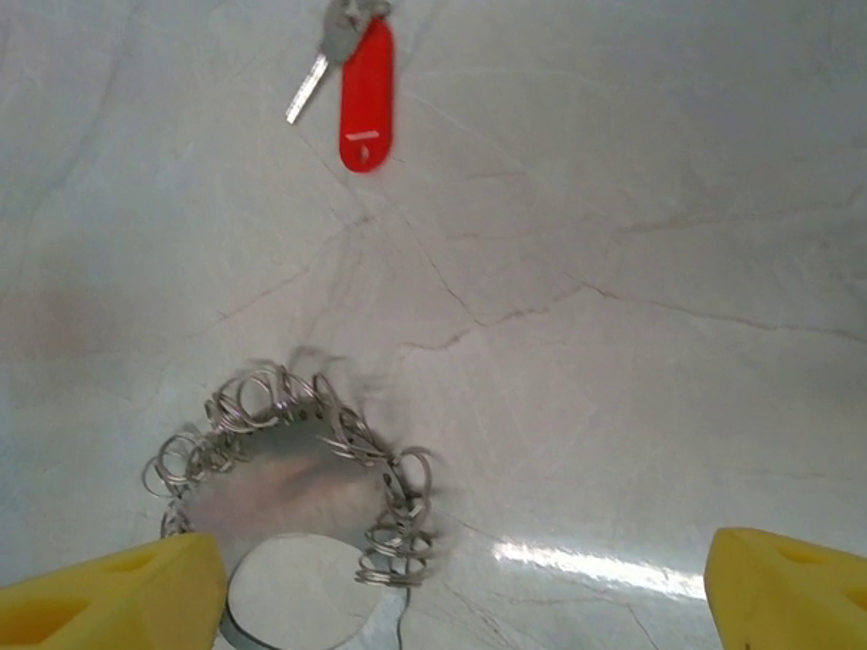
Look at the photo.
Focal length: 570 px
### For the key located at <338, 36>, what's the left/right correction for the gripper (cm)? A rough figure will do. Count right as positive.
-4

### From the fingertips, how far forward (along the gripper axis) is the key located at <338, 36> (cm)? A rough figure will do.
15

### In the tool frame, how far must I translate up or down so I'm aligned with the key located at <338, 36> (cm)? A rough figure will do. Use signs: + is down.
-8

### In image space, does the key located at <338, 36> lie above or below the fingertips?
above

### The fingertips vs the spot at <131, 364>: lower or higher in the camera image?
lower

